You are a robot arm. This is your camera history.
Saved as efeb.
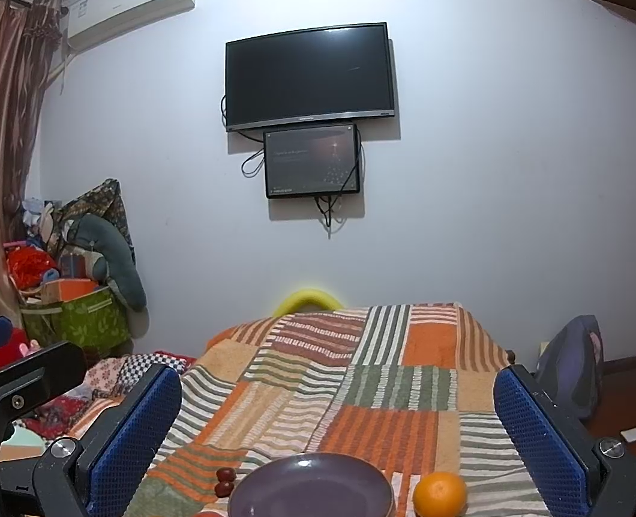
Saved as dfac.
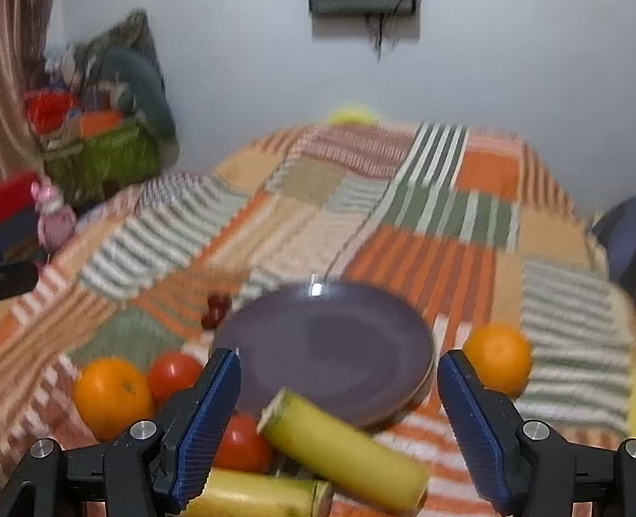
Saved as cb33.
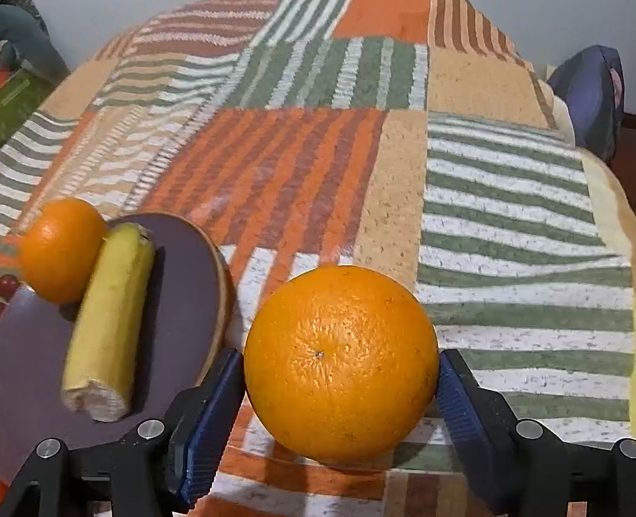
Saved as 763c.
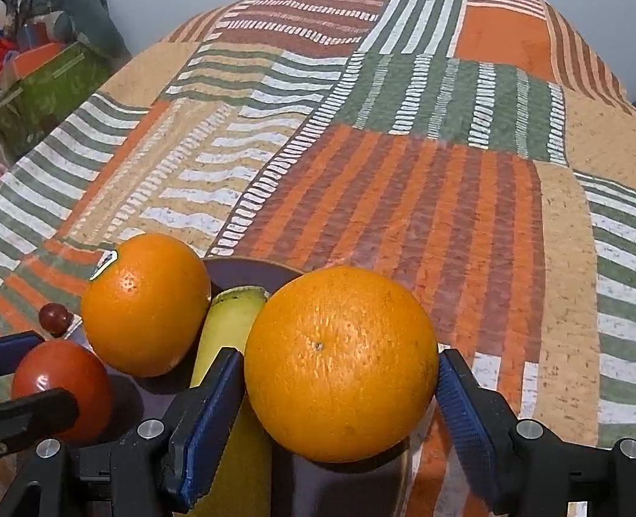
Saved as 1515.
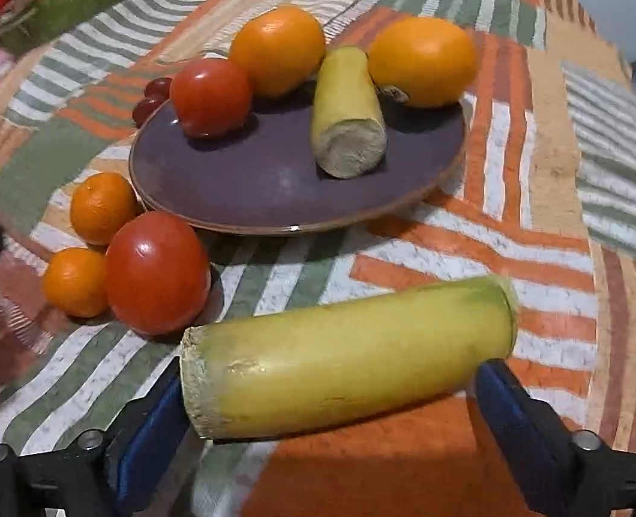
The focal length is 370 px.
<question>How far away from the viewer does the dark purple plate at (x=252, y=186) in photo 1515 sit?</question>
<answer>0.18 metres.</answer>
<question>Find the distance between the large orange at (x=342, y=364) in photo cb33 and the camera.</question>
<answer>0.10 metres.</answer>
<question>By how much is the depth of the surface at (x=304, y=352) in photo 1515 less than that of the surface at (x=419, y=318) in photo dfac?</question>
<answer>0.23 metres.</answer>
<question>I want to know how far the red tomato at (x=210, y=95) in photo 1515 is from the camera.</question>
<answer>0.18 metres.</answer>
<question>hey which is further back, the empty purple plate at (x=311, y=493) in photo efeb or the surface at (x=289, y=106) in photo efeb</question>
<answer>The surface at (x=289, y=106) in photo efeb.</answer>
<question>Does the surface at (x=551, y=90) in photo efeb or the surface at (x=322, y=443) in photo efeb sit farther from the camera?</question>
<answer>The surface at (x=551, y=90) in photo efeb.</answer>
